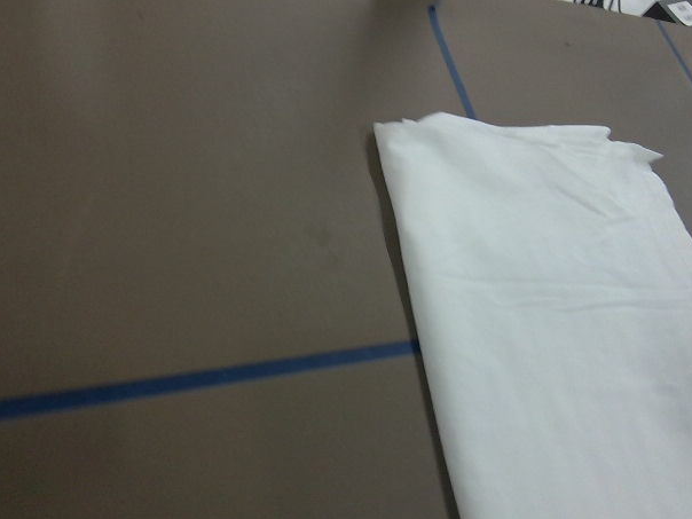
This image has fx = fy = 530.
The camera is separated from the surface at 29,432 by 0.252 meters.
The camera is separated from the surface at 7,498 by 0.238 meters.
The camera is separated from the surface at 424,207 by 0.408 meters.
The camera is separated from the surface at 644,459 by 0.376 meters.
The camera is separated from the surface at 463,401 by 0.342 meters.
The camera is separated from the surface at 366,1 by 0.503 meters.
